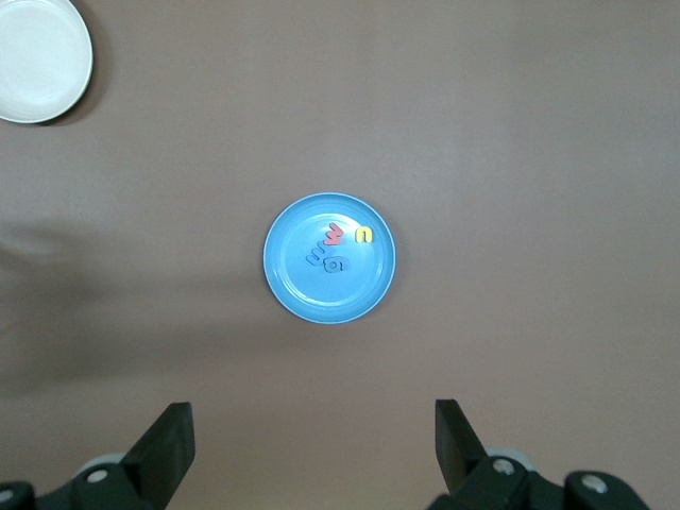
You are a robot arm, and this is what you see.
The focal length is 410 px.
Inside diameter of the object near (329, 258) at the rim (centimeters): 18.5
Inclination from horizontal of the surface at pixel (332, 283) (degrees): 1
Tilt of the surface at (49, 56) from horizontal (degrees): 1
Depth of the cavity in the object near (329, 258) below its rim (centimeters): 1.8
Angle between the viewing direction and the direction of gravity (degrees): 5
